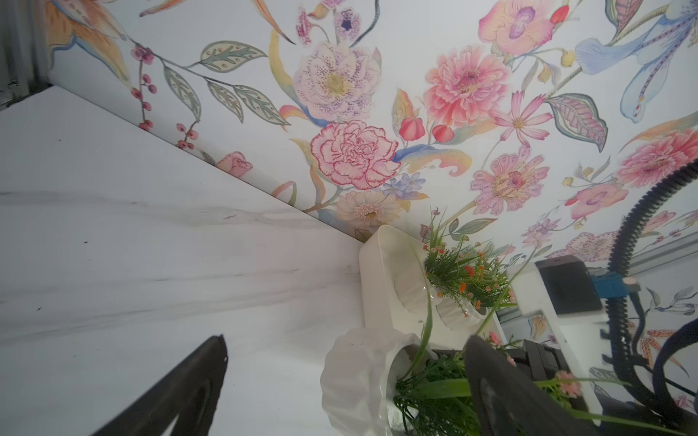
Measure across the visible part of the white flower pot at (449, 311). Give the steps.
True size ~ 7.9 cm
Opposite edges: (447, 327), (469, 301)
Size in the image = sqrt((469 - 447)**2 + (327 - 301)**2) = 34 px
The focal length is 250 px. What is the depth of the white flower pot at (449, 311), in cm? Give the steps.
Distance from the camera = focal length * true size / size in the image = 250 * 7.9 / 34 = 58.1 cm
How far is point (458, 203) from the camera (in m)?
0.504
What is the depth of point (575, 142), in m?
0.414
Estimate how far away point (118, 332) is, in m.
0.240
